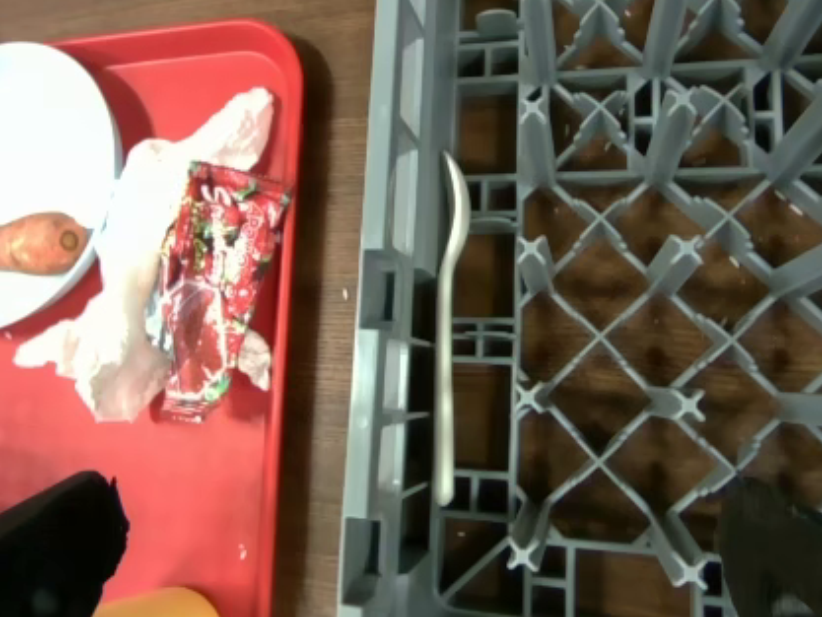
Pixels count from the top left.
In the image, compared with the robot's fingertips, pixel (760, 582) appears lower.
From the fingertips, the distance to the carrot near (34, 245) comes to 33.3 cm.
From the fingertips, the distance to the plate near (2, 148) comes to 43.3 cm.
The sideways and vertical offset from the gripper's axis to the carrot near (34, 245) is 21.1 cm left and 6.0 cm down.
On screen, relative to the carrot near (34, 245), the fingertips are lower.
